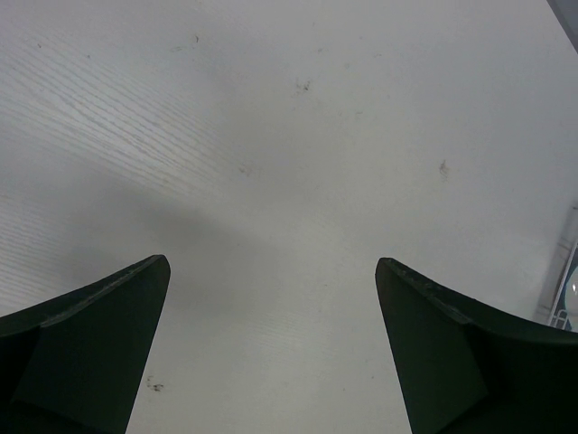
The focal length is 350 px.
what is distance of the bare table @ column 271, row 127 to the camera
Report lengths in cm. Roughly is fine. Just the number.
29
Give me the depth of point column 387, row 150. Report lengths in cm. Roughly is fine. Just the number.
35
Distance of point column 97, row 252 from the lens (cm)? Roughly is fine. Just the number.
24
